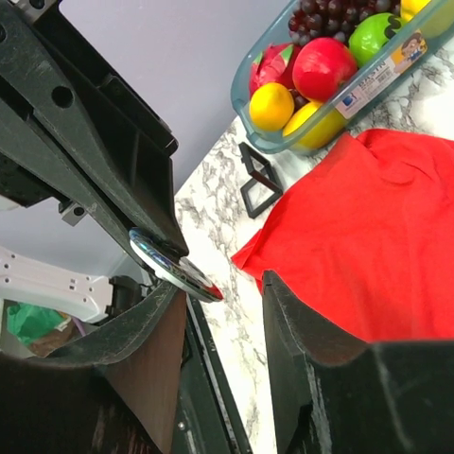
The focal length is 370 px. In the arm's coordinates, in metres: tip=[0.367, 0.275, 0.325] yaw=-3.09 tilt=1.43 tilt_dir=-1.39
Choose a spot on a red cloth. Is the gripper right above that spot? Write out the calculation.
Red cloth: at (406, 238)
Going straight down, the gripper lands at: (224, 278)
Offset right in the image ≈ -0.009 m, ignoring height (the point only appears right of the landing spot because of the viewpoint)
Offset up in the image ≈ 0.132 m
Image right, in the arm's axes = (cos(yaw), sin(yaw)) = (cos(-3.09), sin(-3.09)) = (-0.999, -0.052)
Image up, in the arm's axes = (-sin(yaw), cos(yaw)) = (0.052, -0.999)
Move = offset right · image right + offset up · image up = -0.009 · (-0.999, -0.052) + 0.132 · (0.052, -0.999) = (0.016, -0.131) m
Target = tip + move = (0.367, 0.275) + (0.016, -0.131) = (0.383, 0.144) m
Distance to move = √(0.016² + (-0.131)²) = 0.132 m
Lined up (within 0.02 m)? 0.132 ≥ 0.02, so no
